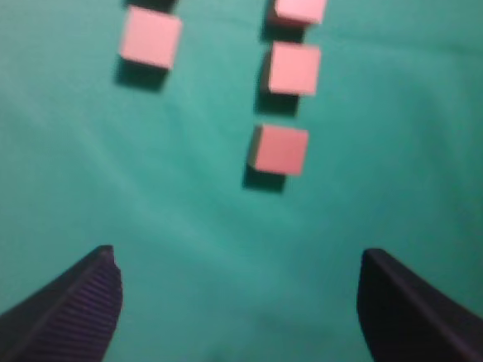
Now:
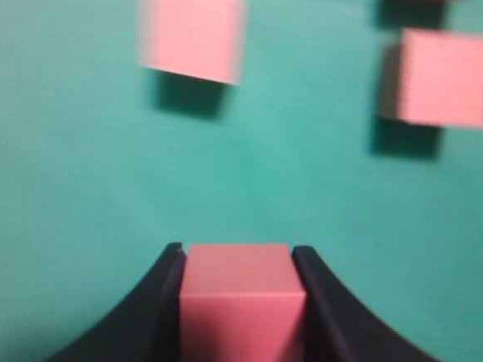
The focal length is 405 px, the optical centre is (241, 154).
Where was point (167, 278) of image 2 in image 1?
on the gripper
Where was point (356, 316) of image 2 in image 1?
on the gripper
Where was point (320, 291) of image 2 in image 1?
on the gripper
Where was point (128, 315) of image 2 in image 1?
on the gripper
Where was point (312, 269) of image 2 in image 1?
on the gripper
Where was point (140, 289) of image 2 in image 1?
on the gripper
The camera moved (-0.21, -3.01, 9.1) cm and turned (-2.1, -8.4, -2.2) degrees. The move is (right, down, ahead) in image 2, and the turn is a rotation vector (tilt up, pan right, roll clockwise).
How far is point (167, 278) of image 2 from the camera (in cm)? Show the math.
In image 1: it moves with the camera, so can't triangulate
Depth ≈ 9.4 cm
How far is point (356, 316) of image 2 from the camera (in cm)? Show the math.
In image 1: it moves with the camera, so can't triangulate
Depth ≈ 8.1 cm
